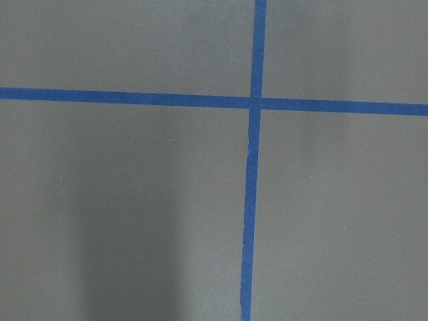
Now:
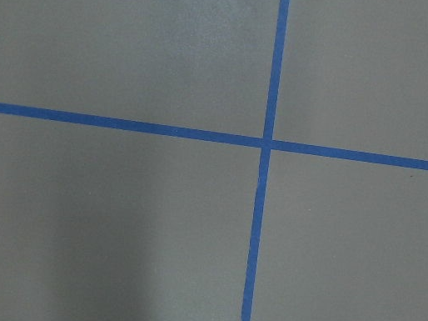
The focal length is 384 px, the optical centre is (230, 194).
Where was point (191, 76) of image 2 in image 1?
[160, 32]
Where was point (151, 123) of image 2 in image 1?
[120, 92]
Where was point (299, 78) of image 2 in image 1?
[287, 21]
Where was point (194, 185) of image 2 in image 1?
[175, 159]
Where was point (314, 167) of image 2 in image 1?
[312, 126]
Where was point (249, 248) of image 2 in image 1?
[243, 225]
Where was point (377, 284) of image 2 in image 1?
[397, 257]
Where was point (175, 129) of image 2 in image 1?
[147, 96]
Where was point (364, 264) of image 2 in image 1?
[380, 235]
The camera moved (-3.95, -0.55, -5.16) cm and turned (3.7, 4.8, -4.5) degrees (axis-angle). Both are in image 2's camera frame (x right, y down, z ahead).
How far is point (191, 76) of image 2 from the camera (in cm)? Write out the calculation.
Same point in image 1: (160, 32)
Lens distortion: small
Corrected for the turn = (160, 32) rotated by (-3.7, -4.8, 4.5) degrees = (140, 52)
Disparity in x = 140 - 191 = -51 px
Pixels from centre = 140 - 230 = -90 px
Depth = (focal length * move right - pixels from centre * move ahead) / disparity = (384 * (-3.95) - (-90) * (-5.16)) / (-51) = (-1516.8 - 464.4) / (-51) = -1981.2 / (-51) = 38.8 cm
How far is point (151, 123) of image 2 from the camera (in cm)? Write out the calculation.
Same point in image 1: (120, 92)
Lens distortion: small
Corrected for the turn = (120, 92) rotated by (-3.7, -4.8, 4.5) degrees = (94, 106)
Disparity in x = 94 - 151 = -57 px
Pixels from centre = 94 - 230 = -136 px
Depth = (focal length * move right - pixels from centre * move ahead) / disparity = (384 * (-3.95) - (-136) * (-5.16)) / (-57) = (-1516.8 - 701.76) / (-57) = -2218.56 / (-57) = 38.9 cm
